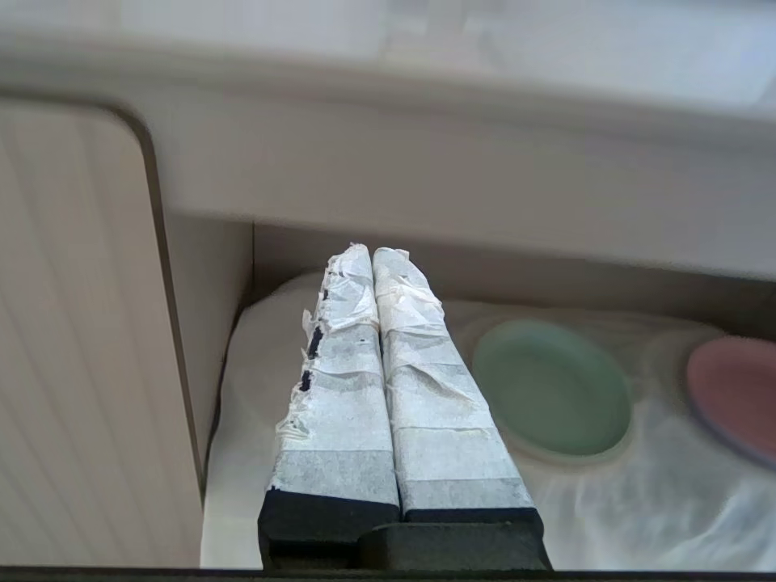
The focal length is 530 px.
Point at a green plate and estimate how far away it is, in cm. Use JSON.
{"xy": [547, 374], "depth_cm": 67.9}
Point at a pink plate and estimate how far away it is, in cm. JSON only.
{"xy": [766, 394], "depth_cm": 67.0}
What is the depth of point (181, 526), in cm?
58.3
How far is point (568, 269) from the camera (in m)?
0.770
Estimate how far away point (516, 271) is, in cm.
77.8
